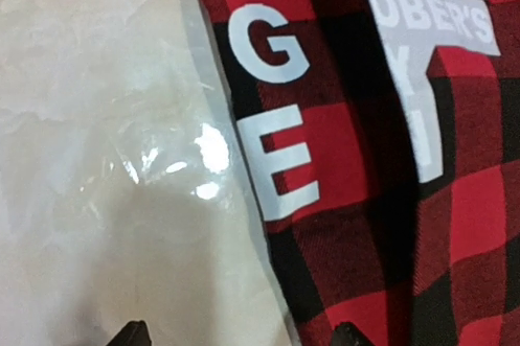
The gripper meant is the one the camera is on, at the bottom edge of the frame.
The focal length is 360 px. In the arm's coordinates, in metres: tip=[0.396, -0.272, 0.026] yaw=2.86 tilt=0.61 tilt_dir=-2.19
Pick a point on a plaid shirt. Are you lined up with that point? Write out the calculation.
Plaid shirt: pixel (449, 267)
Going straight down, the gripper lands at: (221, 313)
Gap right in the image ≈ 0.080 m
Gap up in the image ≈ 0.015 m
Image right, in the arm's axes = (cos(yaw), sin(yaw)) = (cos(2.86), sin(2.86)) = (-0.961, 0.278)
Image up, in the arm's axes = (-sin(yaw), cos(yaw)) = (-0.278, -0.961)
Move = gap right × image right + gap up × image up = 0.080 × (-0.961, 0.278) + 0.015 × (-0.278, -0.961) = (-0.081, 0.008) m
Goal = tip + move = (0.396, -0.272) + (-0.081, 0.008) = (0.315, -0.264) m
Distance to move = √((-0.081)² + 0.008²) = 0.081 m
Lined up (within 0.02 m)? 0.081 ≥ 0.02, so no
